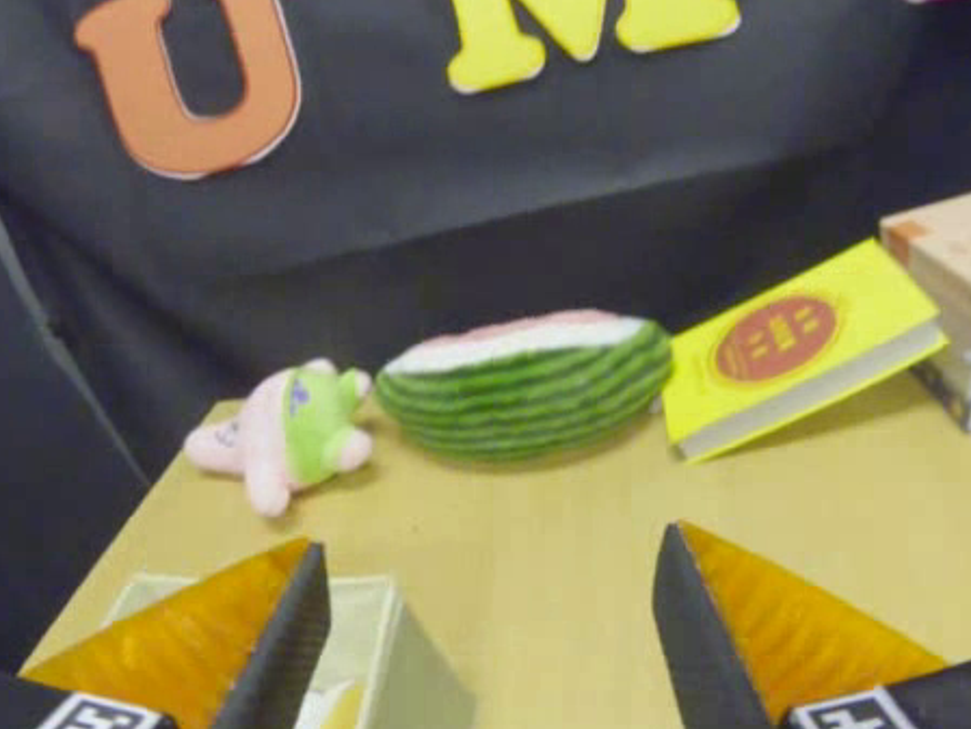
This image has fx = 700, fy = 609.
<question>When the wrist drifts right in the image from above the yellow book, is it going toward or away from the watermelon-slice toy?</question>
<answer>away from</answer>
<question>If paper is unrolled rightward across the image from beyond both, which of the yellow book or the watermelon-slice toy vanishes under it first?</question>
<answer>the watermelon-slice toy</answer>
